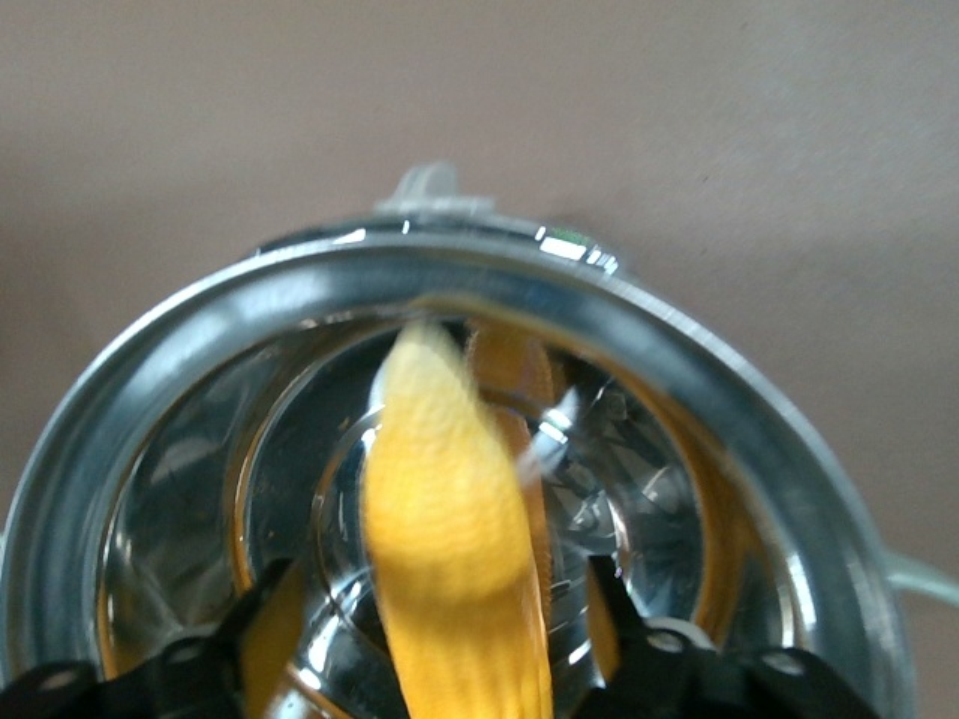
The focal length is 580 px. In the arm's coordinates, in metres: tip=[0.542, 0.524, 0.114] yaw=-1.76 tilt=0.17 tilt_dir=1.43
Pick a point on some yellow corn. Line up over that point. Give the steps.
Yellow corn: pixel (450, 525)
Spot straight below the gripper: (450, 561)
Offset right in the image ≈ 0.001 m
Offset up in the image ≈ 0.011 m
Image right, in the arm's axes = (cos(yaw), sin(yaw)) = (cos(-1.76), sin(-1.76)) = (-0.188, -0.982)
Image up, in the arm's axes = (-sin(yaw), cos(yaw)) = (0.982, -0.188)
Move = offset right · image right + offset up · image up = 0.001 · (-0.188, -0.982) + 0.011 · (0.982, -0.188) = (0.011, -0.003) m
Goal = tip + move = (0.542, 0.524) + (0.011, -0.003) = (0.553, 0.521) m
Distance to move = √(0.011² + (-0.003)²) = 0.011 m
Lined up to begin with (within 0.02 m)? 0.011 < 0.02, so yes
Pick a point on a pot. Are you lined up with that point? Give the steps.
Pot: pixel (195, 322)
Spot straight below the gripper: (450, 561)
Offset right in the image ≈ -0.059 m
Offset up in the image ≈ 0.072 m
Image right, in the arm's axes = (cos(yaw), sin(yaw)) = (cos(-1.76), sin(-1.76)) = (-0.188, -0.982)
Image up, in the arm's axes = (-sin(yaw), cos(yaw)) = (0.982, -0.188)
Move = offset right · image right + offset up · image up = -0.059 · (-0.188, -0.982) + 0.072 · (0.982, -0.188) = (0.082, 0.044) m
Goal = tip + move = (0.542, 0.524) + (0.082, 0.044) = (0.624, 0.568) m
Distance to move = √(0.082² + 0.044²) = 0.093 m
Lined up (within 0.02 m)? 0.093 ≥ 0.02, so no
